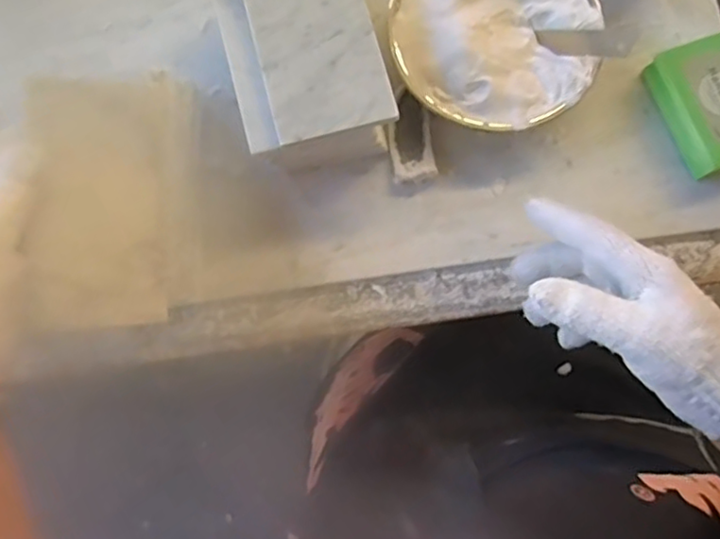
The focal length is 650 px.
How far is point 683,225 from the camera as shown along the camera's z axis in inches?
18.42

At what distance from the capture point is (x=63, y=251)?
364 mm

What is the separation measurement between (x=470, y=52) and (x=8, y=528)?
369 mm

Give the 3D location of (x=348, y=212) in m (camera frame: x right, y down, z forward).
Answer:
(-0.008, -0.042, 0.473)

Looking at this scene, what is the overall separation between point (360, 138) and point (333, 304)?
4.77 inches

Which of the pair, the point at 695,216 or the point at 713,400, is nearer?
the point at 713,400

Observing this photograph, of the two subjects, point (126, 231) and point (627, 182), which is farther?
point (627, 182)

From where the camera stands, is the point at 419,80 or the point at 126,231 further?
the point at 419,80

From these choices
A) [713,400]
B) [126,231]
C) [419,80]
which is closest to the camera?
[713,400]

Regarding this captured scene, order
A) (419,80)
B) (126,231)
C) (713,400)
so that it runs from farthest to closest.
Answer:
1. (419,80)
2. (126,231)
3. (713,400)

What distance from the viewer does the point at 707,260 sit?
0.472m

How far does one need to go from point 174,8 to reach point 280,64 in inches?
5.84

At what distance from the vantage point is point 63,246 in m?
0.364

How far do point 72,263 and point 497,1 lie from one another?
0.323 metres

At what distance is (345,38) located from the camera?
40.1 centimetres

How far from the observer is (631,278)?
1.199 ft

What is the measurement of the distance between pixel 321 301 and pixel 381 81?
16.2 centimetres

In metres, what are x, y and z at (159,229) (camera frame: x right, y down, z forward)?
(-0.123, -0.025, 0.406)

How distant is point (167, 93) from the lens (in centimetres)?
42.6

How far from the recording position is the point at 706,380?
0.340 metres

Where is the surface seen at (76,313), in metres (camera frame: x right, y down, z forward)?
(-0.153, 0.023, 0.365)

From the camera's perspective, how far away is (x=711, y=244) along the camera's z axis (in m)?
0.468

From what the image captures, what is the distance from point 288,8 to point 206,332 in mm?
229
